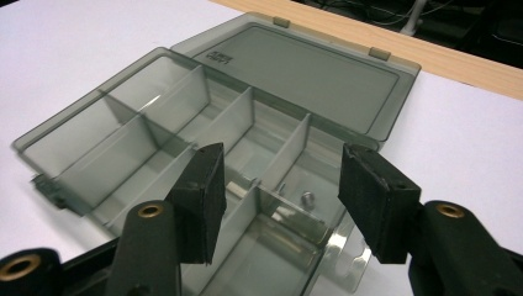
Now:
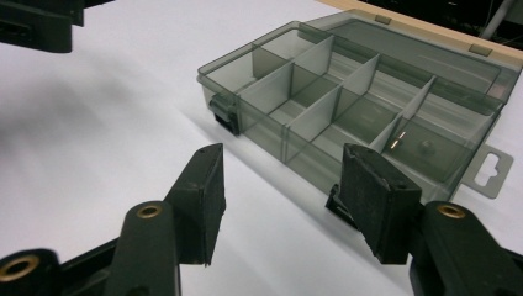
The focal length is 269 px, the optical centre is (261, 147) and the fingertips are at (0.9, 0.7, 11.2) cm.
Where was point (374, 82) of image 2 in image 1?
[259, 112]
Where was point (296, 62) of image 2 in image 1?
[148, 112]
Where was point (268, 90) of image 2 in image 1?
[112, 156]
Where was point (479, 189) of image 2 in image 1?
[339, 280]
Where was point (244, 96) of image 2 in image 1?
[69, 177]
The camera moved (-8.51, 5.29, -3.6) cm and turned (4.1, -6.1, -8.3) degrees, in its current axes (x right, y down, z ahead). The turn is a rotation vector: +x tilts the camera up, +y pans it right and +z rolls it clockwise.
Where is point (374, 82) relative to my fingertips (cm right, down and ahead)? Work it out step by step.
Same point in image 1: (259, 112)
Lens distortion: small
With the camera's turn undone = (259, 112) rotated by (-4.1, 6.1, 8.3) degrees = (291, 133)
Shift in x = 291 - 374 = -83 px
Pixels from centre = 291 - 261 = 30 px
Depth = (focal length * move right - pixels from centre * move ahead) / shift = (269 * (-8.51) - 30 * (-3.6)) / (-83) = (-2289.19 - (-108)) / (-83) = -2181.19 / (-83) = 26.3 cm
Right of the camera = (x - centre x) * depth / focal length = (374 - 261) * 26.3 / 269 = 11.0 cm
Down from the camera = (y - centre y) * depth / focal length = (82 - 147) * 26.3 / 269 = -6.4 cm
From the fingertips = (right, down, depth) - fingertips = (11.0, -6.4, 26.3) - (0.9, 0.7, 11.2) = (10.1, -7.1, 15.1) cm
Between the fingers? no
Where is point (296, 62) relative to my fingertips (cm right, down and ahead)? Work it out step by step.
Same point in image 1: (148, 112)
Lens distortion: small
With the camera's turn undone = (148, 112) rotated by (-4.1, 6.1, 8.3) degrees = (186, 119)
Shift in x = 186 - 296 = -110 px
Pixels from centre = 186 - 261 = -75 px
Depth = (focal length * move right - pixels from centre * move ahead) / shift = (269 * (-8.51) - (-75) * (-3.6)) / (-110) = (-2289.19 - 270) / (-110) = -2559.19 / (-110) = 23.3 cm
Right of the camera = (x - centre x) * depth / focal length = (296 - 261) * 23.3 / 269 = 3.0 cm
Down from the camera = (y - centre y) * depth / focal length = (62 - 147) * 23.3 / 269 = -7.4 cm
From the fingertips = (right, down, depth) - fingertips = (3.0, -7.4, 23.3) - (0.9, 0.7, 11.2) = (2.1, -8.1, 12.1) cm
Between the fingers? no
